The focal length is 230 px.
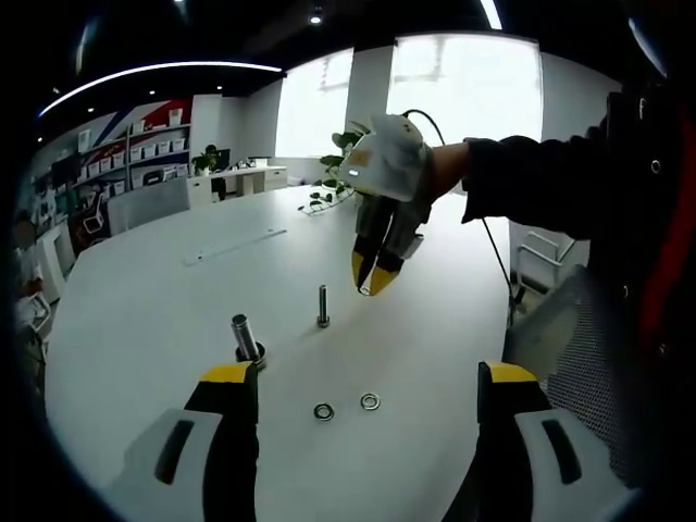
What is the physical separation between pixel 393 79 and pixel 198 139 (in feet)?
12.756

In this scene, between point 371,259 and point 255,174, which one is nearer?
point 371,259

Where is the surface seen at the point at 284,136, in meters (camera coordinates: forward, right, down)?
(3.532, -1.392, -2.337)

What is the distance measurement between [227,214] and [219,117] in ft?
15.649

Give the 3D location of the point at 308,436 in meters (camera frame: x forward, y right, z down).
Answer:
(0.159, -0.047, 0.152)

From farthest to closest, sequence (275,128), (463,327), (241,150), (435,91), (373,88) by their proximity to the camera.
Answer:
(241,150) > (275,128) > (373,88) > (435,91) > (463,327)

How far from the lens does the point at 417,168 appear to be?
172mm

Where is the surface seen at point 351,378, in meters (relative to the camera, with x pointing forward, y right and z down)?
(0.226, -0.010, 0.122)

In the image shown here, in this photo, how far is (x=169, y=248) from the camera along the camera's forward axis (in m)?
0.456

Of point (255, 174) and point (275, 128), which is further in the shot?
point (275, 128)

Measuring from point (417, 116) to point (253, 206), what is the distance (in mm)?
2283

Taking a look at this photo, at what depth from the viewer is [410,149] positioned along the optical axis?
15.7 cm

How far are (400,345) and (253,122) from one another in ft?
17.382

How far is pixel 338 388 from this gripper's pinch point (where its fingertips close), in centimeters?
12.2

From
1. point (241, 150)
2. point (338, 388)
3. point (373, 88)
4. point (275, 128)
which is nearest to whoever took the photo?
point (338, 388)

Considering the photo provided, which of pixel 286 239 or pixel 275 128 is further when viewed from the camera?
pixel 275 128

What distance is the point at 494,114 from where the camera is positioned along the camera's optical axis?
5.603ft

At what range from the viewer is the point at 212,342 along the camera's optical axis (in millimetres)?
238

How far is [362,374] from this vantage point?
232mm

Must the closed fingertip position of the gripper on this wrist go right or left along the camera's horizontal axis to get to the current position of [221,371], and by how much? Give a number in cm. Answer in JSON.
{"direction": "left", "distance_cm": 7.0}

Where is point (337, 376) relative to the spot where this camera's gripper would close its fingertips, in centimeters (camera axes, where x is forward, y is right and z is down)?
(11.1, -2.9, 6.1)

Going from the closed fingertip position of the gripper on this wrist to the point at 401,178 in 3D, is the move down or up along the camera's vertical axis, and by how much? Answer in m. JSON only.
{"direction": "up", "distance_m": 0.130}

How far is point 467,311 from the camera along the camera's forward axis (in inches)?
13.80

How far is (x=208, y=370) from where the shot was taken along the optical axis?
19.9 centimetres

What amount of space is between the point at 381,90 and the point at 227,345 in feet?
10.240

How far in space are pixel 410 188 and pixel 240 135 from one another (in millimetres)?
5665

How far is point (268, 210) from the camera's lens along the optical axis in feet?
2.637
